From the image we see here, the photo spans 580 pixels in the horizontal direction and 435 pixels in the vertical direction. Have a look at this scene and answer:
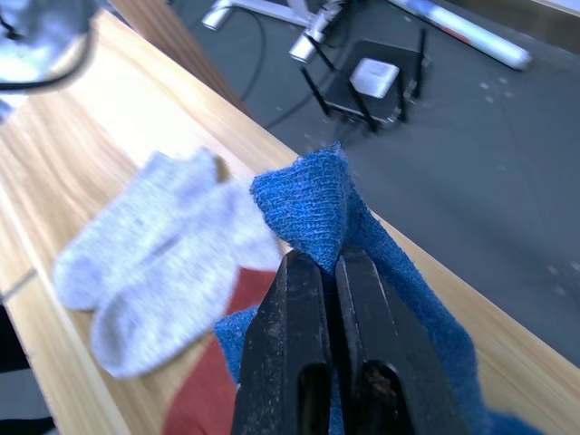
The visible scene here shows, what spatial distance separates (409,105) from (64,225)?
0.832 metres

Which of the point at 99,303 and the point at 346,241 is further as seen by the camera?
the point at 99,303

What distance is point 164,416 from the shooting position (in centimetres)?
24.7

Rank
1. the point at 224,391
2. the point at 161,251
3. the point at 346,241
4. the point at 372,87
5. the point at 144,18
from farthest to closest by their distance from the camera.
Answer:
the point at 372,87
the point at 144,18
the point at 161,251
the point at 224,391
the point at 346,241

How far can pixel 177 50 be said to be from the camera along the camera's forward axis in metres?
0.428

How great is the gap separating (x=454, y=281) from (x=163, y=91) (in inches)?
12.31

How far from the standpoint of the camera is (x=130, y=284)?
0.920ft

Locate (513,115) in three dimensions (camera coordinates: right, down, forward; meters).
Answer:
(0.529, -0.234, 0.831)

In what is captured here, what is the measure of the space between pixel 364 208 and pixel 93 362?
0.280 m

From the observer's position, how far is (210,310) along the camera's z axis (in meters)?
0.255

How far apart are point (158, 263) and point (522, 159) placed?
2.749 ft

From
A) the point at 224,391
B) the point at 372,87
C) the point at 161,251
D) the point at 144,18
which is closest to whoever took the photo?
the point at 224,391

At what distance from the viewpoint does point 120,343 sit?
26.4 cm

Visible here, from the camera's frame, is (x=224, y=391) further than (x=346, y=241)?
Yes

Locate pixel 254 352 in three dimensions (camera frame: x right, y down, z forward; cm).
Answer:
(-0.6, 2.4, 6.1)

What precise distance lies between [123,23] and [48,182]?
212mm

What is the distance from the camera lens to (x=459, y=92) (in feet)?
2.896

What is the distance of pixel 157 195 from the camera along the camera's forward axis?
1.008 ft

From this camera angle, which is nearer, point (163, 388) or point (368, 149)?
point (163, 388)

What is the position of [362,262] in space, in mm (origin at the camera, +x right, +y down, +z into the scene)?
(16, 11, 79)

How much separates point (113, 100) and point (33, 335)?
0.799ft

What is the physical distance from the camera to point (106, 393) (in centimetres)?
27.3

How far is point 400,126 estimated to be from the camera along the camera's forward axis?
909 millimetres
